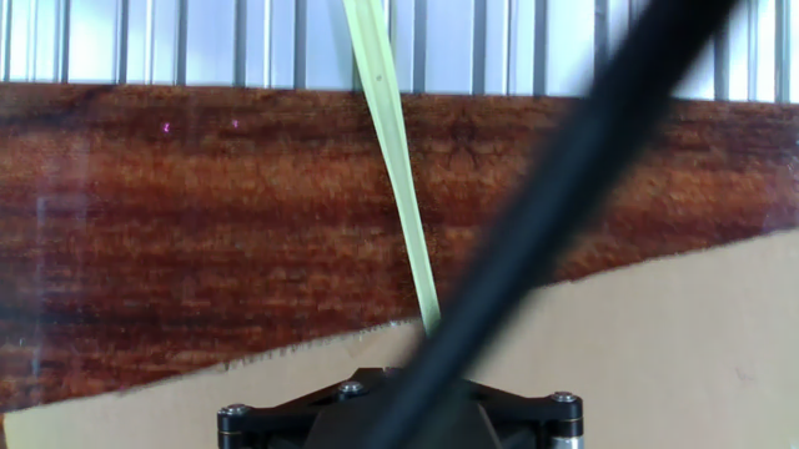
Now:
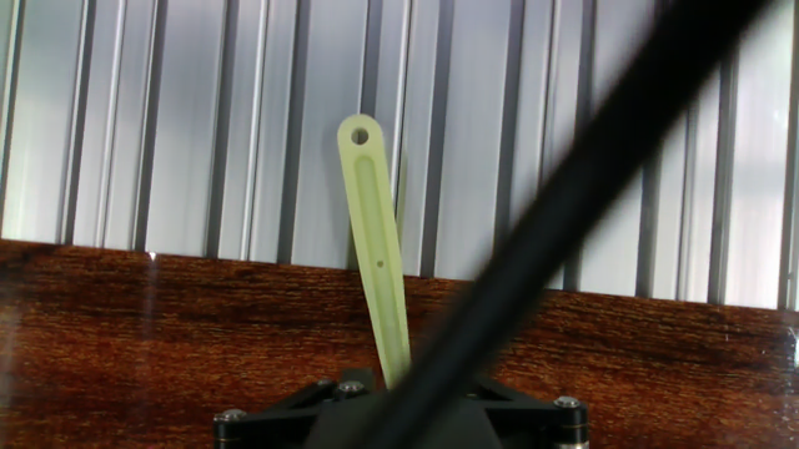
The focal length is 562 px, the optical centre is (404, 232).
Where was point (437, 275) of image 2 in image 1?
[427, 88]
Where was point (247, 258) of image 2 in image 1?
[269, 83]
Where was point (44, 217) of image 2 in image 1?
[101, 63]
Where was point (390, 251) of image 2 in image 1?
[386, 68]
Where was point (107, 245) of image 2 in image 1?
[155, 79]
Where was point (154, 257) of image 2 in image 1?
[193, 88]
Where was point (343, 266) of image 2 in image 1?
[350, 86]
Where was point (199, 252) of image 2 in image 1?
[230, 79]
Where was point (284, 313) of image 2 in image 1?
[303, 129]
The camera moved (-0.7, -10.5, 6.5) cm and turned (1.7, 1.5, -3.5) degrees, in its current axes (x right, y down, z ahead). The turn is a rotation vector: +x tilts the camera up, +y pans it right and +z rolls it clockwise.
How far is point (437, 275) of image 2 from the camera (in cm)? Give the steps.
In image 1: (427, 88)
Lens distortion: small
Corrected for the turn = (427, 88) rotated by (-1.7, -1.5, 3.5) degrees = (420, 107)
Disparity in y = 107 - 275 = -168 px
Pixels from centre = 107 - 232 = -125 px
Depth = (focal length * move down - pixels from centre * move ahead) / disparity = (562 * (-10.5) - (-125) * 6.5) / (-168) = (-5901 - (-812.5)) / (-168) = -5088.5 / (-168) = 30.3 cm
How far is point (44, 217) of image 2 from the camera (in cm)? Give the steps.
In image 1: (101, 63)
Lens distortion: small
Corrected for the turn = (101, 63) rotated by (-1.7, -1.5, 3.5) degrees = (95, 60)
Disparity in y = 60 - 217 = -157 px
Pixels from centre = 60 - 232 = -172 px
Depth = (focal length * move down - pixels from centre * move ahead) / disparity = (562 * (-10.5) - (-172) * 6.5) / (-157) = (-5901 - (-1118)) / (-157) = -4783 / (-157) = 30.5 cm
